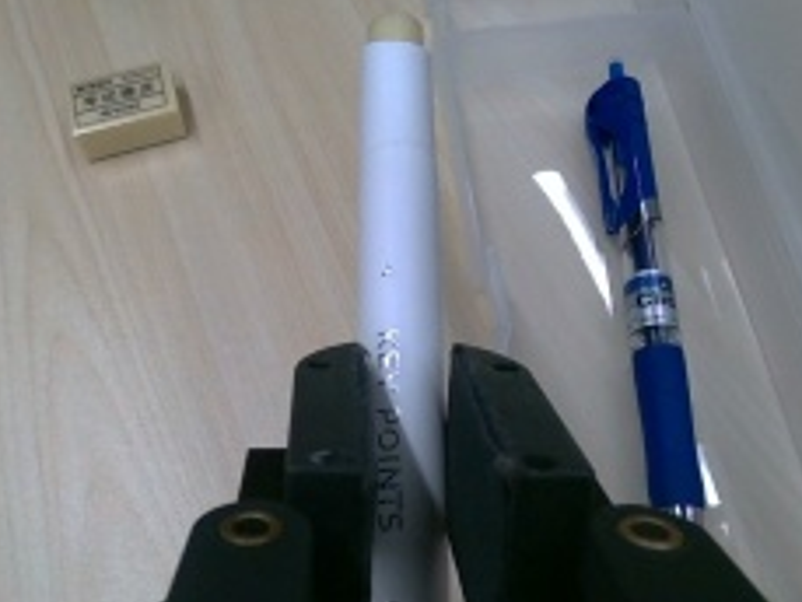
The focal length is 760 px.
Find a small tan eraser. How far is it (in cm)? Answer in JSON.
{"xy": [124, 103], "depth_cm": 22.5}
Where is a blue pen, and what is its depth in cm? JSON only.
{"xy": [614, 106], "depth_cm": 21.2}
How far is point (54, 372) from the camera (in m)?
0.202
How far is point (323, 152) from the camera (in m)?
0.228
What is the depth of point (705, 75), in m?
0.230
